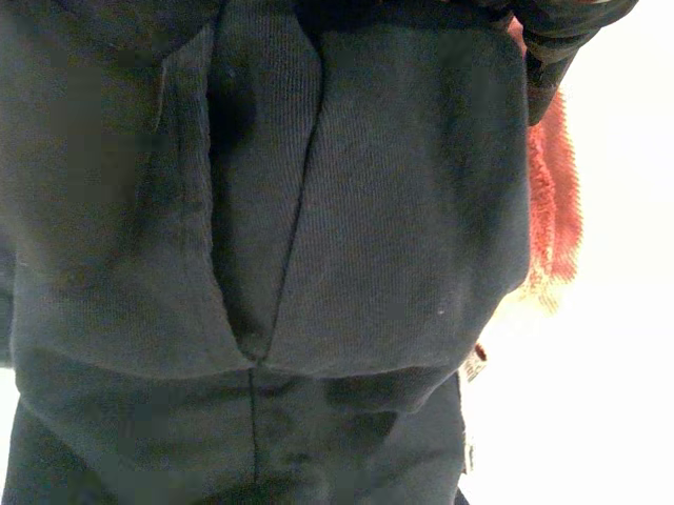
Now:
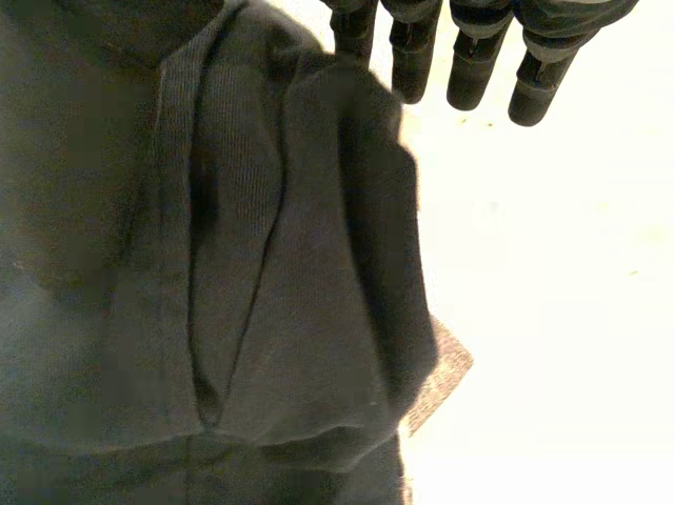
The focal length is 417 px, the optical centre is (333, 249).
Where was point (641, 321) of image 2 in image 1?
out of view
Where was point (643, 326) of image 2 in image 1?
out of view
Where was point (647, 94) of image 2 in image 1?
out of view
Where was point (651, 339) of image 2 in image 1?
out of view
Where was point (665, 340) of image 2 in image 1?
out of view
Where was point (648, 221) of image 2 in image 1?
out of view
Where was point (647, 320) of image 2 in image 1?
out of view
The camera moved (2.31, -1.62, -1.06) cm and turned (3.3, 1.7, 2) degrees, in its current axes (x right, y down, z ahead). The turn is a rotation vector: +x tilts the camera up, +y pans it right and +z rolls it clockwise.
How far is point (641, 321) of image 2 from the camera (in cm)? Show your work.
Same point in image 1: out of view, so can't triangulate
Depth by eye: about 57.1 cm
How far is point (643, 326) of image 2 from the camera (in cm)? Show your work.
Same point in image 1: out of view, so can't triangulate
Depth by eye: about 57.1 cm
